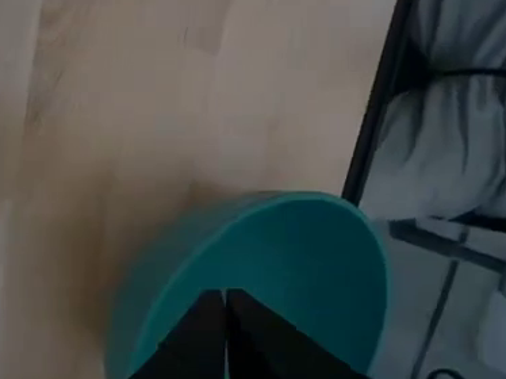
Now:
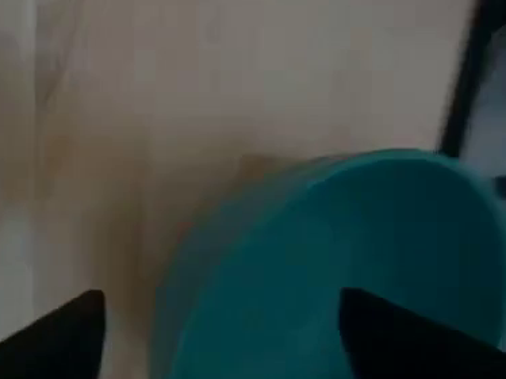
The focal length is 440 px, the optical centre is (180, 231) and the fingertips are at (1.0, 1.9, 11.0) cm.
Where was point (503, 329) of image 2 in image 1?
[377, 345]
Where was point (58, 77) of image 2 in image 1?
[47, 103]
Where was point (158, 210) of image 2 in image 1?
[117, 224]
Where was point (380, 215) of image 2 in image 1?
[296, 244]
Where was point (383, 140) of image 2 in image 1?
[301, 182]
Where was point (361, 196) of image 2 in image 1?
[283, 227]
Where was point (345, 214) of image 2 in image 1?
[269, 240]
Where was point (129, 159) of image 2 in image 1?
[96, 178]
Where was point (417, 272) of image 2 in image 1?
[322, 292]
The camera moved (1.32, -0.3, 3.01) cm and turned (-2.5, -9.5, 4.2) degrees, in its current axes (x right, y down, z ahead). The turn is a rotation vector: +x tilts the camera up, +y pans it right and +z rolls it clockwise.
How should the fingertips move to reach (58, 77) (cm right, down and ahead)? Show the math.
In image 1: (47, 103)
Lens distortion: small
Corrected for the turn = (47, 103) rotated by (2.5, 9.5, -4.2) degrees = (113, 94)
Parallax in x = 113 − 58 = 55 px
Pixels from centre = 113 − 180 = -67 px
Depth = (focal length × move right − pixels from centre × move ahead) ÷ parallax = (440 × 1.32 − (-67) × 3.01) ÷ 55 = (580.8 − (-201.67)) ÷ 55 = 782.47 ÷ 55 = 14.2 cm
Right of the camera = (x − centre x) × depth ÷ focal length = (58 − 180) × 14.2 ÷ 440 = -3.9 cm
Down from the camera = (y − centre y) × depth ÷ focal length = (77 − 231) × 14.2 ÷ 440 = -5.0 cm
From the fingertips = (right, down, depth) − fingertips = (-3.9, -5.0, 14.2) − (1.0, 1.9, 11.0) = (-4.9, -6.9, 3.2) cm
Would closing now pinch that exact spot? no
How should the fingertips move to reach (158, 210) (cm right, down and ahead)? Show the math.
In image 1: (117, 224)
Lens distortion: small
Corrected for the turn = (117, 224) rotated by (2.5, 9.5, -4.2) degrees = (189, 207)
Parallax in x = 189 − 158 = 31 px
Pixels from centre = 189 − 180 = 9 px
Depth = (focal length × move right − pixels from centre × move ahead) ÷ parallax = (440 × 1.32 − 9 × 3.01) ÷ 31 = (580.8 − 27.09) ÷ 31 = 553.71 ÷ 31 = 17.9 cm
Right of the camera = (x − centre x) × depth ÷ focal length = (158 − 180) × 17.9 ÷ 440 = -0.9 cm
Down from the camera = (y − centre y) × depth ÷ focal length = (210 − 231) × 17.9 ÷ 440 = -0.9 cm
From the fingertips = (right, down, depth) − fingertips = (-0.9, -0.9, 17.9) − (1.0, 1.9, 11.0) = (-1.9, -2.8, 6.9) cm
Would closing now pinch that exact spot? no
